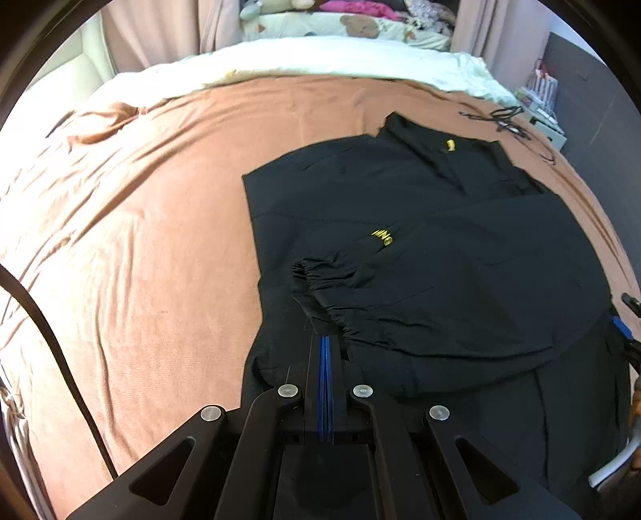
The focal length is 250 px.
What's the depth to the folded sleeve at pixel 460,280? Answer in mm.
177mm
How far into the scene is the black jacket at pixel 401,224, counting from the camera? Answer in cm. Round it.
21cm
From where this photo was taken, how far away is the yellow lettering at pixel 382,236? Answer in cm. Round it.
20cm
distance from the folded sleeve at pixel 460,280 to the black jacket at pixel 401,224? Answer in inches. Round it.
3in
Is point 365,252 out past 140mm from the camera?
yes
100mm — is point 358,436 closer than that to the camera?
yes
